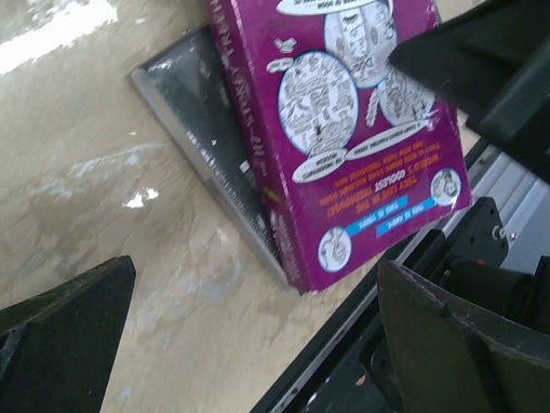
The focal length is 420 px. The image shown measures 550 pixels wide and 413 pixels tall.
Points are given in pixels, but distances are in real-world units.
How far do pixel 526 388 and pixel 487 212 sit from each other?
1.154 feet

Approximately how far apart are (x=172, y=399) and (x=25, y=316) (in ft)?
0.498

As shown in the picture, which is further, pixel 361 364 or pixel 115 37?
pixel 361 364

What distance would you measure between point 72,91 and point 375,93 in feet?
0.490

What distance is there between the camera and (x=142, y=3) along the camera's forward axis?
0.198 meters

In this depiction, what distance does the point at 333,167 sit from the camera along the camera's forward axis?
0.215 meters

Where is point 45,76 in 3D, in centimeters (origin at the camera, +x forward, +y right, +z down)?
(17.6, -9.7, -5.5)

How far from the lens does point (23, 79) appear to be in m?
0.172

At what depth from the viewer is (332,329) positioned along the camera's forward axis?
0.290 m

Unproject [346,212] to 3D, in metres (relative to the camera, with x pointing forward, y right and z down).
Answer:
(0.223, 0.038, 0.003)

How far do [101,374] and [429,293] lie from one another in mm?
95

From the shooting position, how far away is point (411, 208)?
0.249 meters

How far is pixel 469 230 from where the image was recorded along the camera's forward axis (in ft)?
1.182

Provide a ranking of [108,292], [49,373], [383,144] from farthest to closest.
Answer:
[383,144] → [108,292] → [49,373]

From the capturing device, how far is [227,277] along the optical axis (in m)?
0.237

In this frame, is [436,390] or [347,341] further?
[347,341]

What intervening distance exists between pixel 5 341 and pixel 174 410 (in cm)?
16.6

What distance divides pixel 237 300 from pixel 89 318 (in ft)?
0.436

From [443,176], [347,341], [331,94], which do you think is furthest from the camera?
[347,341]

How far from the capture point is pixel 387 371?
0.308 meters

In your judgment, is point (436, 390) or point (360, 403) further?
point (360, 403)

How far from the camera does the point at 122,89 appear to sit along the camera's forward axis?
0.196 meters

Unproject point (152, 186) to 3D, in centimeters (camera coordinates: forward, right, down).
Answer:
(20.8, -6.0, -1.0)
